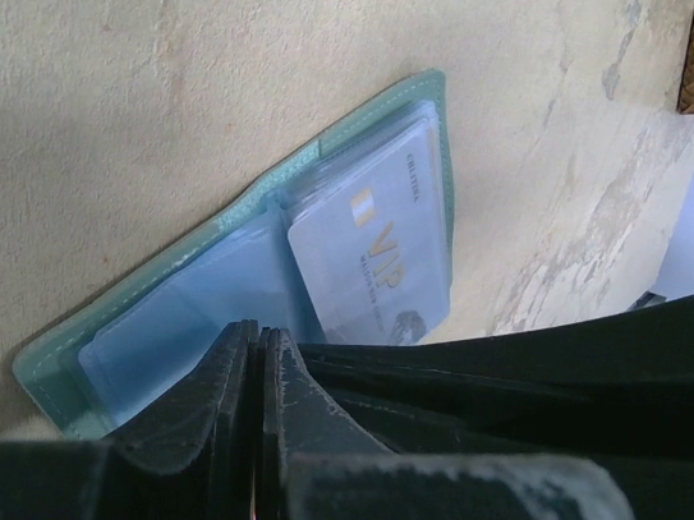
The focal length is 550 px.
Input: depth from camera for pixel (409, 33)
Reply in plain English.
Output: It's about 18.4 cm away.
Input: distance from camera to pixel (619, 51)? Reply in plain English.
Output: The camera is 33.8 cm from pixel (619, 51).
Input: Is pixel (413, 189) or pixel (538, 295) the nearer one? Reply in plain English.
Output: Closer: pixel (413, 189)
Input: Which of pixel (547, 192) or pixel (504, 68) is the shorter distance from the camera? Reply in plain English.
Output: Going with pixel (504, 68).
